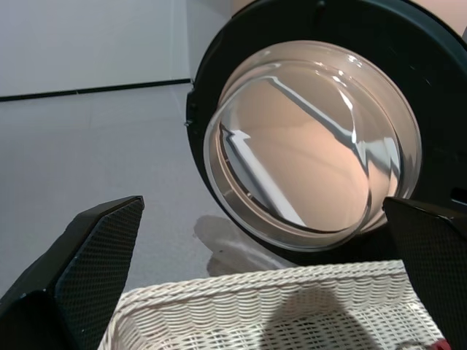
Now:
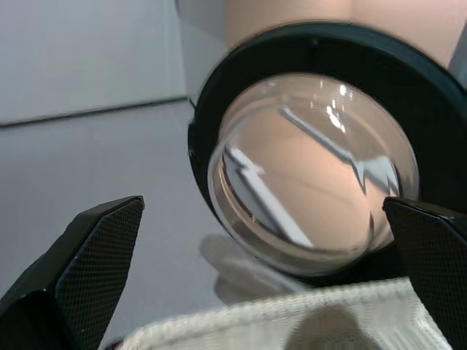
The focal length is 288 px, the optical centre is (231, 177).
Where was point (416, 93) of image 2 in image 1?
[425, 62]
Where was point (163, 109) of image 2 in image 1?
[165, 90]
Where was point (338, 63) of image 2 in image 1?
[346, 27]
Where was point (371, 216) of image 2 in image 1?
[370, 194]
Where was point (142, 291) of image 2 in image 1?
[134, 266]
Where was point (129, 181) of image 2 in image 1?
[127, 158]
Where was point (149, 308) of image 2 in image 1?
[140, 283]
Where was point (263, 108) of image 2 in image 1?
[264, 76]
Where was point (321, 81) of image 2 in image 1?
[326, 47]
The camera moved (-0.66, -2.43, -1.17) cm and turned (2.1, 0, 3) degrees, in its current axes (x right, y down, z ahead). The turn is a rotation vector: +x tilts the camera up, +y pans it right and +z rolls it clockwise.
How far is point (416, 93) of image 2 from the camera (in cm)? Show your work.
In image 1: (425, 62)
Lens distortion: small
With the camera's turn undone = (425, 62) rotated by (-2.1, 0, -3) degrees = (416, 64)
Disparity in y = 64 - 93 = -29 px
Pixels from centre = 64 - 177 = -113 px
Depth = (focal length * move down - pixels from centre * move ahead) / disparity = (288 * (-2.43) - (-113) * (-1.17)) / (-29) = (-699.84 - 132.21) / (-29) = -832.05 / (-29) = 28.7 cm
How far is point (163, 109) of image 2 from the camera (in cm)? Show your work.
In image 1: (165, 90)
Lens distortion: small
With the camera's turn undone = (165, 90) rotated by (-2.1, 0, -3) degrees = (162, 105)
Disparity in y = 105 - 109 = -4 px, too small to triangulate
Depth by eye: about 168.7 cm
